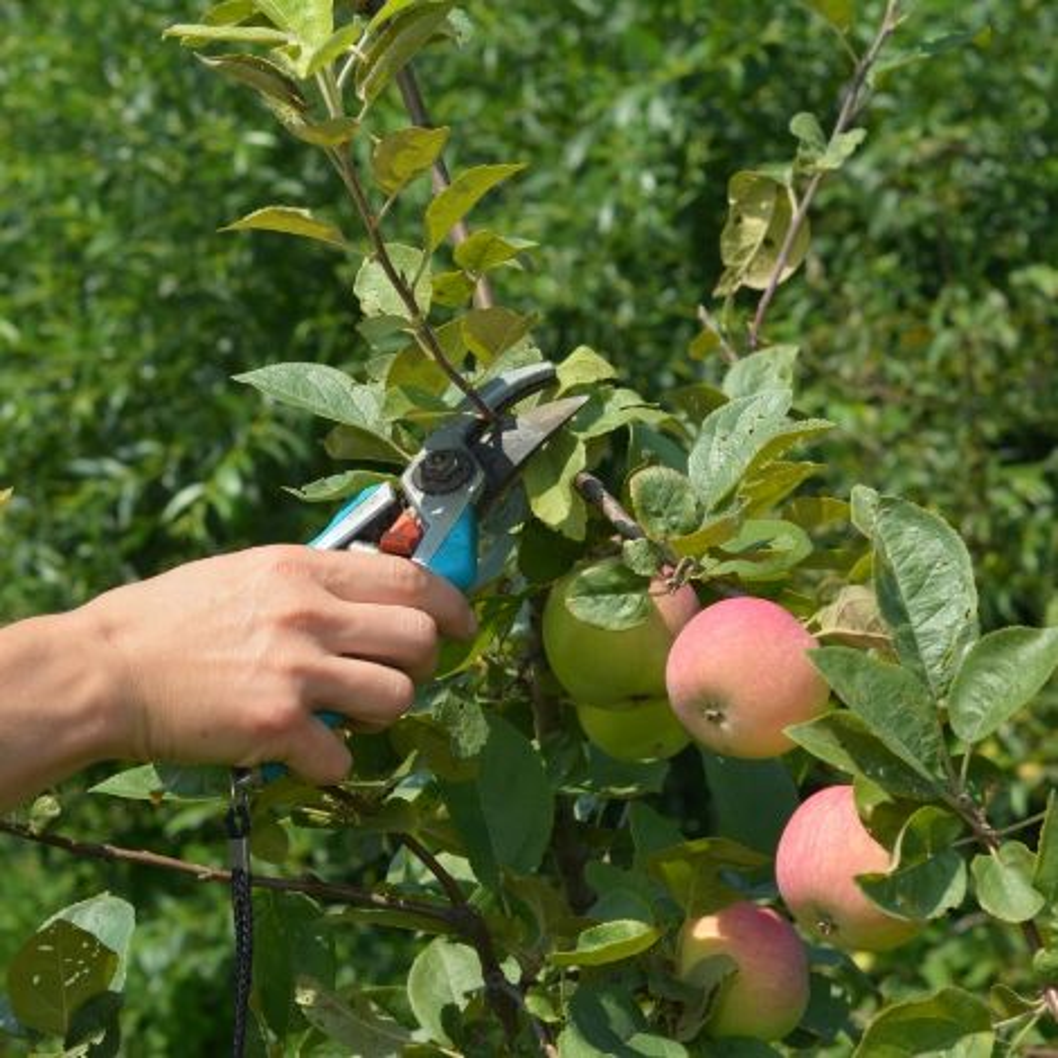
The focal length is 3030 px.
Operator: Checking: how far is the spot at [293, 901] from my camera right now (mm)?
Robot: 1347 mm
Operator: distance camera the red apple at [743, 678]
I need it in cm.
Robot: 117.9 cm
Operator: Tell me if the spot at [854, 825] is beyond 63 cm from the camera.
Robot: yes
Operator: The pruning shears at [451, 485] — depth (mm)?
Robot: 1234 mm
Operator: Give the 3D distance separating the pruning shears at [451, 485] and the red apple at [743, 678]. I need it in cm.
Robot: 14.9 cm
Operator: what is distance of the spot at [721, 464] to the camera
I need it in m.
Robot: 1.248 m
